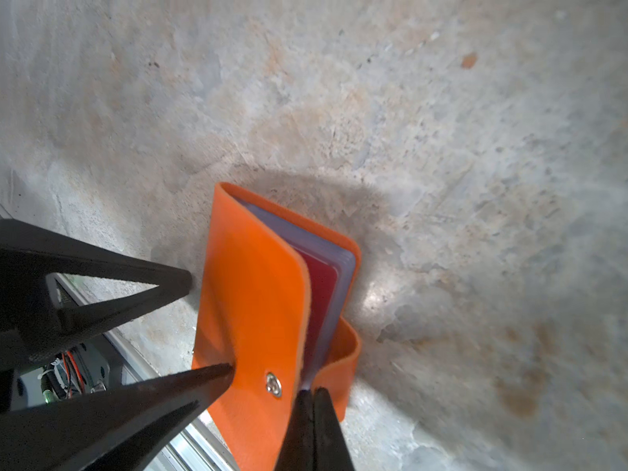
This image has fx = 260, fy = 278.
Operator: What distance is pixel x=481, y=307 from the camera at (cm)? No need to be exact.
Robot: Around 8 cm
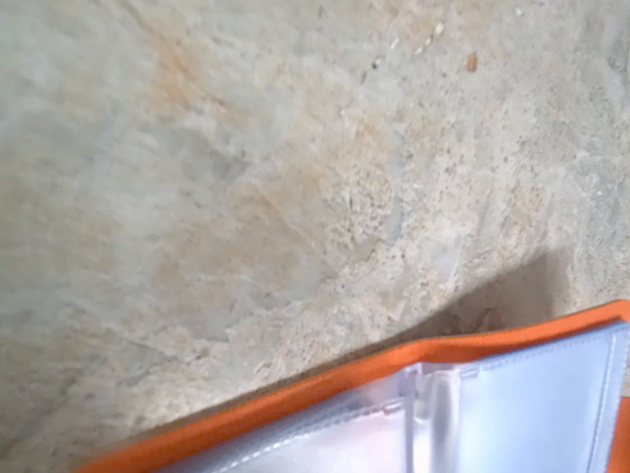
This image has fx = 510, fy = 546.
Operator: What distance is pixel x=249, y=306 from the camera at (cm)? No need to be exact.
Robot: Around 9 cm
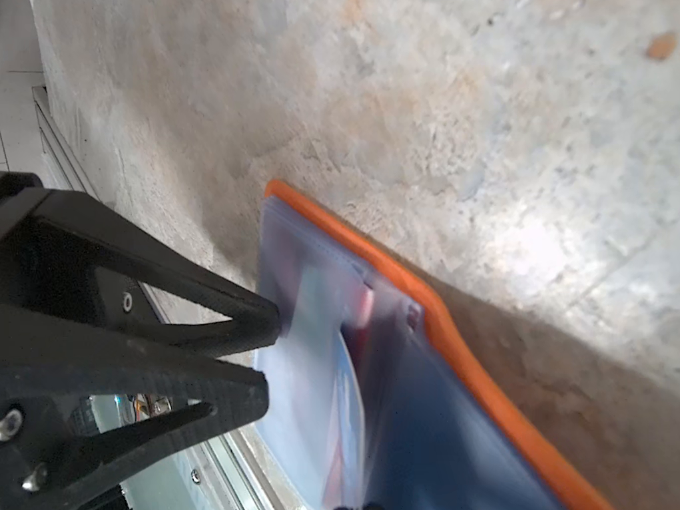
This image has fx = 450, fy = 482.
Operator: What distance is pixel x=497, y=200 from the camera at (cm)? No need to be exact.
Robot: Around 9 cm
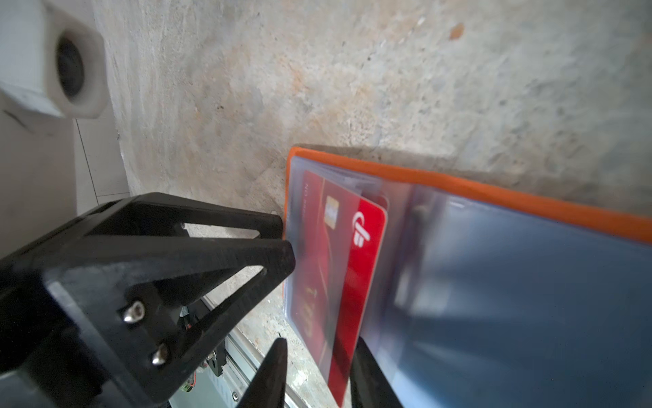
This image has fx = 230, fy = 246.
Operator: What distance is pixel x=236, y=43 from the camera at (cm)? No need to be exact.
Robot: Around 14 cm
